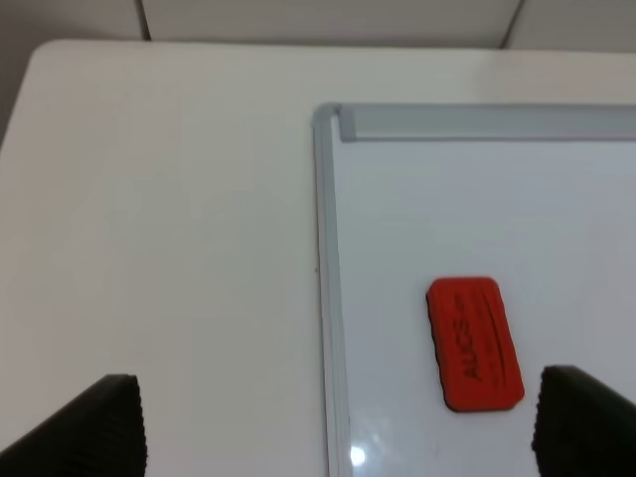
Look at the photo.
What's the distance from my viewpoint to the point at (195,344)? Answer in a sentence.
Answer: The estimated depth of the point at (195,344) from the camera is 49.0cm.
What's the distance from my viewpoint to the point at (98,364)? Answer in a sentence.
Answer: The estimated depth of the point at (98,364) from the camera is 47.6cm.
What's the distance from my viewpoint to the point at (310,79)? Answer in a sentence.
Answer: The estimated depth of the point at (310,79) from the camera is 65.5cm.
